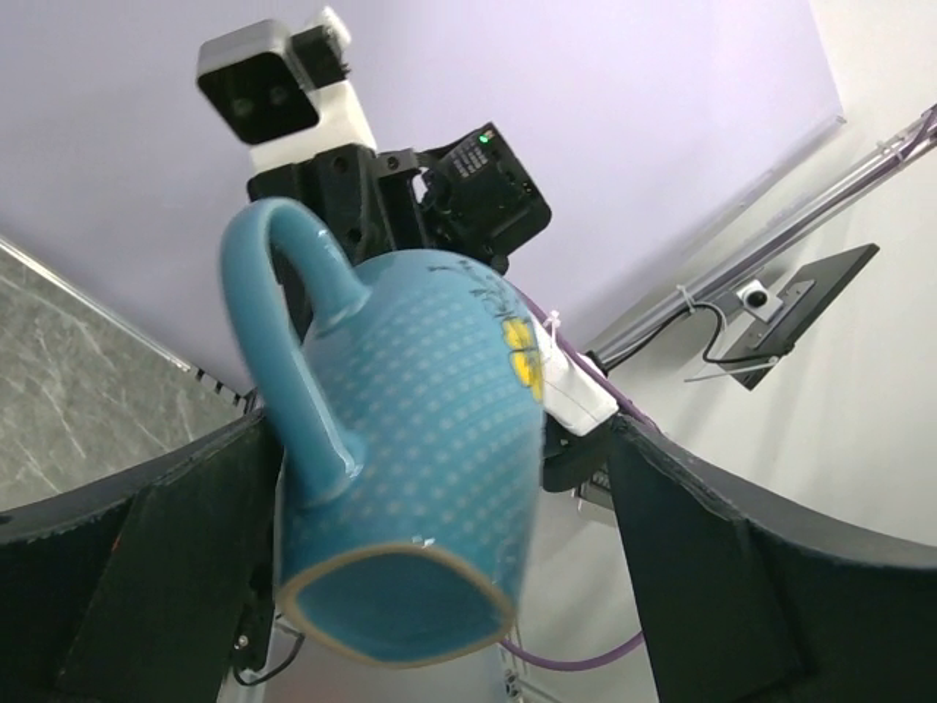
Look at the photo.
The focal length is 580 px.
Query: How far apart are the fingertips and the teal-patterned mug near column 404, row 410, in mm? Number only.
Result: 14
